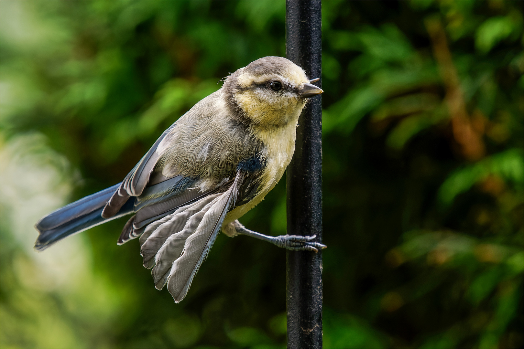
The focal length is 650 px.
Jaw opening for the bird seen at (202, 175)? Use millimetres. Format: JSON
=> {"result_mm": 57}
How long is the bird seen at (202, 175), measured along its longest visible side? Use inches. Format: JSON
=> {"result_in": 4.3}
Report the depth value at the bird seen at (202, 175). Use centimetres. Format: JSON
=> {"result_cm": 21.9}
